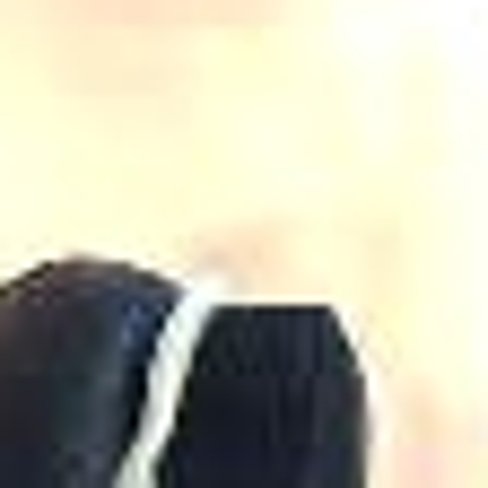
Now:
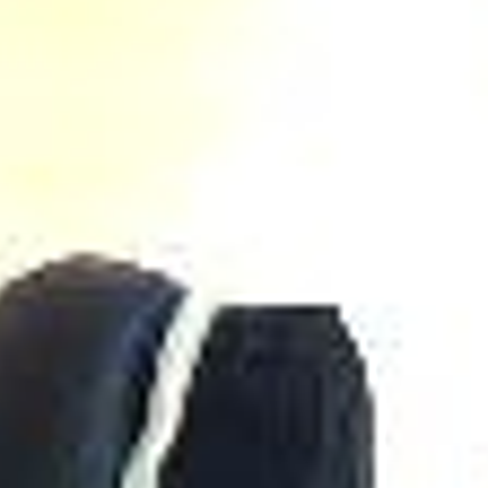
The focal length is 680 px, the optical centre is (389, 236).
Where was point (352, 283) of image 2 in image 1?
[365, 318]
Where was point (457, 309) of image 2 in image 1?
[462, 344]
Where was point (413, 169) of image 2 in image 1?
[422, 214]
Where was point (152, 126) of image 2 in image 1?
[184, 173]
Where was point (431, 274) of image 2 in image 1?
[438, 311]
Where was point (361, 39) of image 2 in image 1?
[374, 94]
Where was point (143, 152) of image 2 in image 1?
[176, 196]
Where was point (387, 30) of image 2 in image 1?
[398, 85]
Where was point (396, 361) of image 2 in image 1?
[405, 391]
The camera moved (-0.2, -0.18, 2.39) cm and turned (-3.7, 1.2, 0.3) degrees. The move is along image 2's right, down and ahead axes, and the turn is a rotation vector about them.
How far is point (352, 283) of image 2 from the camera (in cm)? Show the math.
In image 1: (365, 318)
Lens distortion: small
Corrected for the turn = (365, 318) rotated by (3.7, -1.2, -0.3) degrees = (351, 274)
Shift in y = 274 - 283 = -9 px, too small to triangulate
Depth ≈ 26.4 cm
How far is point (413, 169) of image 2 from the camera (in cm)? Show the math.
In image 1: (422, 214)
Lens distortion: small
Corrected for the turn = (422, 214) rotated by (3.7, -1.2, -0.3) degrees = (408, 170)
Shift in x = 408 - 413 = -5 px, too small to triangulate
Depth ≈ 29.0 cm
